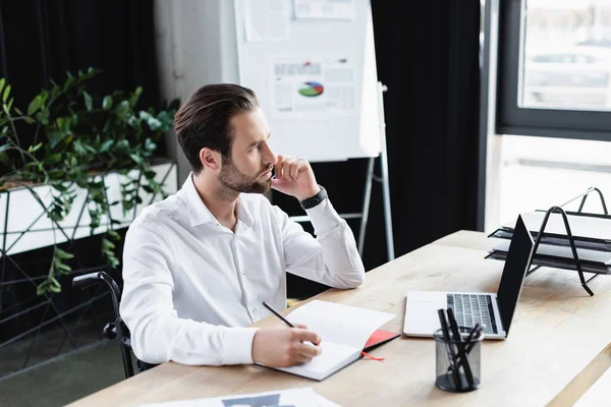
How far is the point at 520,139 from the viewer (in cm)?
363

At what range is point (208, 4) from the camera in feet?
11.8

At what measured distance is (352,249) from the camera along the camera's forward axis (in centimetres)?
204

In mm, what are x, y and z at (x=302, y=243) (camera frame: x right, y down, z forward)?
(-7, 117, 2123)

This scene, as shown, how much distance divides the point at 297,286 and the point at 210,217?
239 centimetres

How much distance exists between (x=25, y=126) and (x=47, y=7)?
60cm

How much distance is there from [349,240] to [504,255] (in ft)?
1.45

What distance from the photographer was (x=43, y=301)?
3807mm

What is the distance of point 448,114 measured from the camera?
3.62 m

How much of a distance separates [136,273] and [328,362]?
0.51 meters

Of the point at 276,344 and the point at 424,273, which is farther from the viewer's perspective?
the point at 424,273

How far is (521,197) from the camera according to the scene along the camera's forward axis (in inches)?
145

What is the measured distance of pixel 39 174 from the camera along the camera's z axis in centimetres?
324

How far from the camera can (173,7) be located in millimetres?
3836

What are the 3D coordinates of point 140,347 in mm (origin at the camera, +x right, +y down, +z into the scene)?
(-366, 319, 1610)

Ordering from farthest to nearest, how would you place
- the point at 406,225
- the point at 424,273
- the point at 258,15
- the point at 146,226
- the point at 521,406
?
the point at 406,225 → the point at 258,15 → the point at 424,273 → the point at 146,226 → the point at 521,406

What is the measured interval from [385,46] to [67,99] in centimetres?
166

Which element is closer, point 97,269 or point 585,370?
point 585,370

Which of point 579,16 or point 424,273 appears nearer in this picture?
point 424,273

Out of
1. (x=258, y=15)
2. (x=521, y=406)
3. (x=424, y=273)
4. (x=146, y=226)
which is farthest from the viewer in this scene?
(x=258, y=15)

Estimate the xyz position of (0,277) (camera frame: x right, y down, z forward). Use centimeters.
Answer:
(-152, 37, 363)

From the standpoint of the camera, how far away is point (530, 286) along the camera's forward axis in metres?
2.00

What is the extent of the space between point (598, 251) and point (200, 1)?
244 cm
